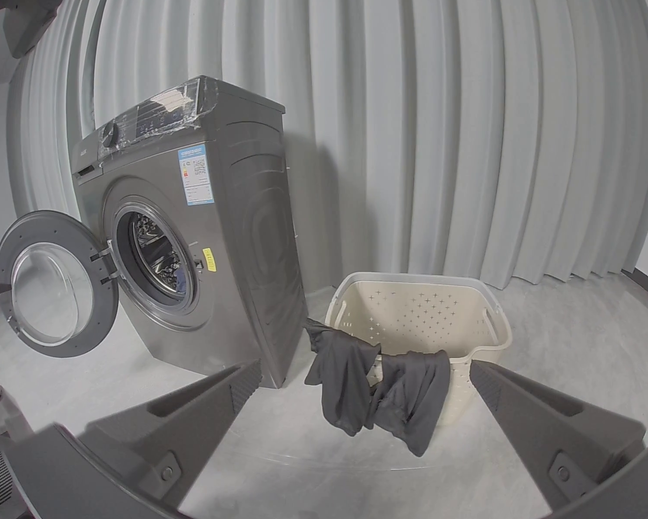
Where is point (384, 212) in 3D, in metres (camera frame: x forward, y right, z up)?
(0.945, 0.262, 0.203)

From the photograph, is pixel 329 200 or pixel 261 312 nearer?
pixel 261 312

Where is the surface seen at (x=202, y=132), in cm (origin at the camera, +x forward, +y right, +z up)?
(35.9, -23.0, 22.6)

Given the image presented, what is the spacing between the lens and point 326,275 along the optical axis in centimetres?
116.2

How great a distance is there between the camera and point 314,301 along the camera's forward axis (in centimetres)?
112.8

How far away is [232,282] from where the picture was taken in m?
0.499

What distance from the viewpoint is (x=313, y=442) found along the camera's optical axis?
53.3 centimetres

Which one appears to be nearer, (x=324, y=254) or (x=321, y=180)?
(x=321, y=180)

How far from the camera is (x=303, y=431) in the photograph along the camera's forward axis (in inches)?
22.35

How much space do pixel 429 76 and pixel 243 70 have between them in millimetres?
752

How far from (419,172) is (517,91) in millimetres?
589

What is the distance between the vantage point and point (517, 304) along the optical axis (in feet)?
2.809

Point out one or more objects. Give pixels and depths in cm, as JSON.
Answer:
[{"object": "basket", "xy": [422, 314], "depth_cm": 62.2}, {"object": "black garment", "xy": [380, 390], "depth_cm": 41.9}]

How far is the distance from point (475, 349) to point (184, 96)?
71.6 centimetres

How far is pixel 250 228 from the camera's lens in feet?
1.774

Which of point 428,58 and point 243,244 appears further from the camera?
point 428,58

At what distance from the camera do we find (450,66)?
58.6cm

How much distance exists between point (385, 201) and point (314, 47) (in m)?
0.722
